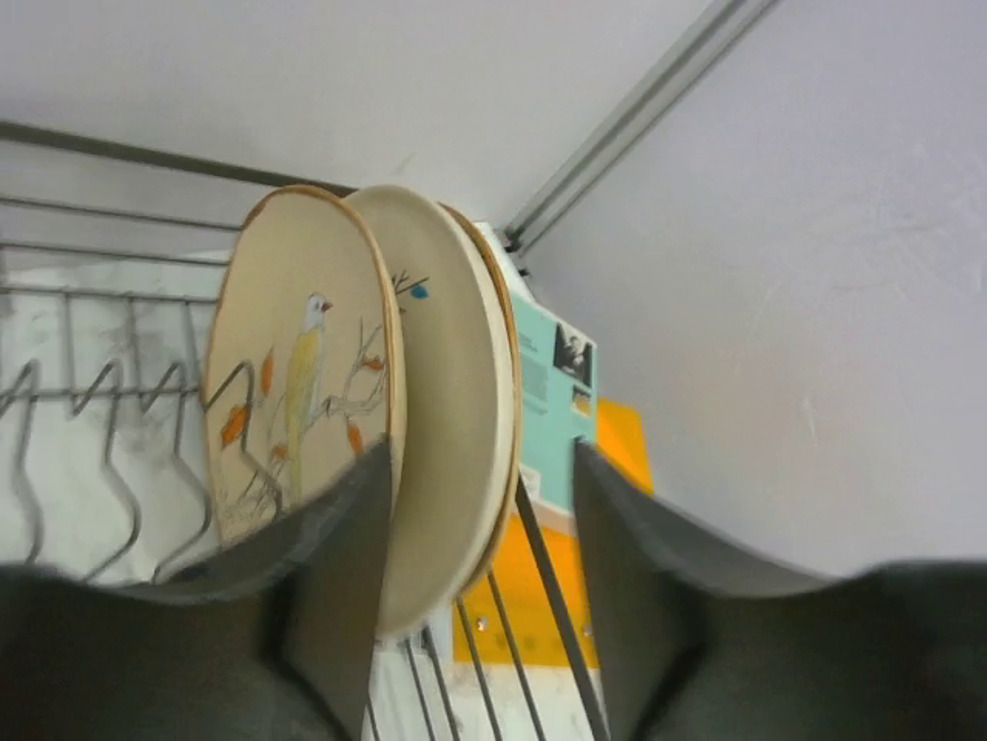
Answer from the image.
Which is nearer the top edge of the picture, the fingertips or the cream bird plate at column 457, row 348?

The cream bird plate at column 457, row 348 is nearer the top of the picture than the fingertips.

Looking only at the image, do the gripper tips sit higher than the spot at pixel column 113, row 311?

No.

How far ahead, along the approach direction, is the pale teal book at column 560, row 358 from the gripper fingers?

27.4 cm more.

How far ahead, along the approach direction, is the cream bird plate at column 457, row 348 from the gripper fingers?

7.3 cm more.

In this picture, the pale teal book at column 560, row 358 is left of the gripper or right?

Going by the photo, right.

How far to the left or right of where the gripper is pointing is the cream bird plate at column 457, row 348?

It's 1.0 cm to the left.

